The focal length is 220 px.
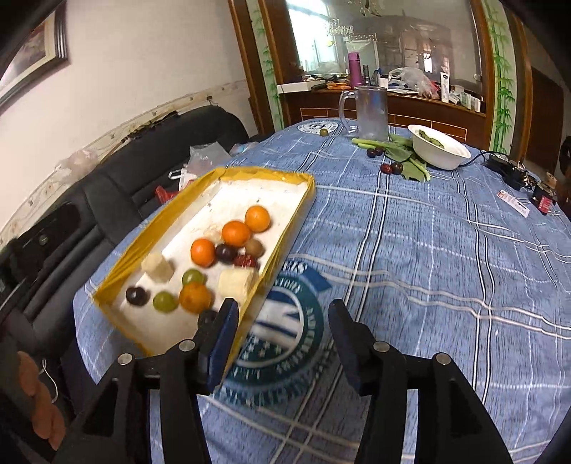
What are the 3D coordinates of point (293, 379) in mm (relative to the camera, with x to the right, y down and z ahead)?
(9, 106, 150)

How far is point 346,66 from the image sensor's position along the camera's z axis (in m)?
0.983

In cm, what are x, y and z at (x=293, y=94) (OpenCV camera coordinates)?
(7.1, -92.7, 111.0)

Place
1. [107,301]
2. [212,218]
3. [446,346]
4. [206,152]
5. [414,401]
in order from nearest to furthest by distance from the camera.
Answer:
[414,401], [446,346], [107,301], [212,218], [206,152]

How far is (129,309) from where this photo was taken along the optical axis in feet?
0.720

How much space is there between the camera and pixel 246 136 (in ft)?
4.392

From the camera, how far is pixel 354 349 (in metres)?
0.072

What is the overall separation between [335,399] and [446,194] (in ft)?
1.120

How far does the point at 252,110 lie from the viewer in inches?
60.11

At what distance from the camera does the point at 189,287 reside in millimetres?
200

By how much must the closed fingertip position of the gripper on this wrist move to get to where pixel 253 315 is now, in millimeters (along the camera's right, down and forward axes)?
(-27, 25, 58)

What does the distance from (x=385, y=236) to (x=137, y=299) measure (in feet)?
1.003

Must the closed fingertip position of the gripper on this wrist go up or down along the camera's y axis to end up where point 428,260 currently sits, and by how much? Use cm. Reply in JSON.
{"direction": "up", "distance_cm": 2.1}

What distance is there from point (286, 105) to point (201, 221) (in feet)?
4.093

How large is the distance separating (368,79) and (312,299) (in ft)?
4.163

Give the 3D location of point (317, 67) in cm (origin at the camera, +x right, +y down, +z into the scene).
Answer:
(23.8, -119.2, 109.3)

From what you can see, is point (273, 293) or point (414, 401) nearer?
point (414, 401)

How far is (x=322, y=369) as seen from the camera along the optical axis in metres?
0.153

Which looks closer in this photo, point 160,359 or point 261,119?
point 160,359

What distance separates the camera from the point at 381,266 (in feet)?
0.703

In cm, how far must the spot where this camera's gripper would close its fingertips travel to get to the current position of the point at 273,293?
8.6

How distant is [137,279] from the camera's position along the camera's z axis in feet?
0.825

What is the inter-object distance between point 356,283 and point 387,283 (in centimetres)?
3.2

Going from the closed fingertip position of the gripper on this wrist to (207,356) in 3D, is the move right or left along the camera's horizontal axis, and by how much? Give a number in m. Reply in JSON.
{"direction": "left", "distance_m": 0.028}

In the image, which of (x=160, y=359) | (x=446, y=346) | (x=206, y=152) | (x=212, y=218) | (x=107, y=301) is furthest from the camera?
(x=206, y=152)

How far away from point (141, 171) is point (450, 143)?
118.4cm

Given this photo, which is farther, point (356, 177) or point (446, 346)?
point (356, 177)
